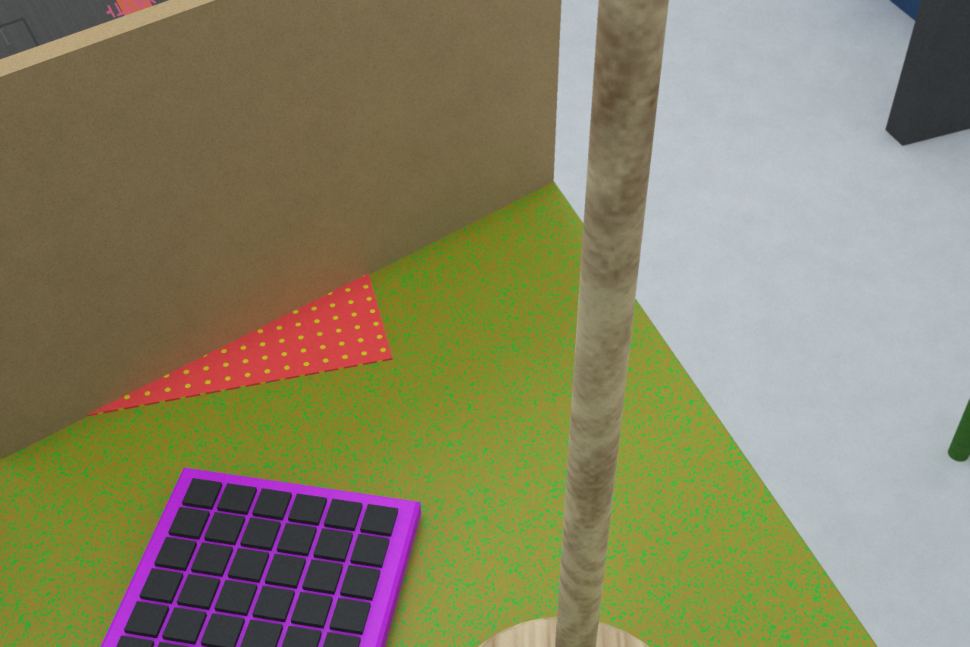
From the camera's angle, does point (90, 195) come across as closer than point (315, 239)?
Yes

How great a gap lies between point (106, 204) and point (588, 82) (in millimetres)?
1815

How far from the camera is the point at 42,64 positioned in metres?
0.544

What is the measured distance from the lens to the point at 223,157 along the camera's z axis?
64.0cm

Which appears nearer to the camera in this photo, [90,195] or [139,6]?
[90,195]

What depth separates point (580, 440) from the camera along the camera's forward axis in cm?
38.2

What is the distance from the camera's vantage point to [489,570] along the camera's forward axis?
0.606 m

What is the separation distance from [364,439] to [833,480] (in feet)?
3.653

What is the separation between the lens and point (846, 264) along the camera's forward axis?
1.946m

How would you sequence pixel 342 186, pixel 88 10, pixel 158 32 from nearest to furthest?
1. pixel 158 32
2. pixel 342 186
3. pixel 88 10

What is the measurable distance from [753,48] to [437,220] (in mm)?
1804

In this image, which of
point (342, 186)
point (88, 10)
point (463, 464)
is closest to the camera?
point (463, 464)

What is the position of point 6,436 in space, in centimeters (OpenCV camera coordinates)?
(-26.1, 6.1, 65.2)

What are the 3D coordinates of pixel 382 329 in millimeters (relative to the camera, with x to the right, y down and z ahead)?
(-63, 3, 729)

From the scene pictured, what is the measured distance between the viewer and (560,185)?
210.1 centimetres

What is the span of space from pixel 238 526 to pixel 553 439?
0.179m

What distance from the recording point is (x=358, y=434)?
0.671 metres

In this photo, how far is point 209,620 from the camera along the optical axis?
56.7cm

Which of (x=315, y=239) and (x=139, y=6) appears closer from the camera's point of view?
(x=315, y=239)

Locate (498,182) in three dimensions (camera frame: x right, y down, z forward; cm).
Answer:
(0.9, -9.4, 79.7)

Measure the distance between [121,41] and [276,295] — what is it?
204mm

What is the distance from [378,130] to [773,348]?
1227 millimetres

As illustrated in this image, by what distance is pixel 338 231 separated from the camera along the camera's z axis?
0.727m
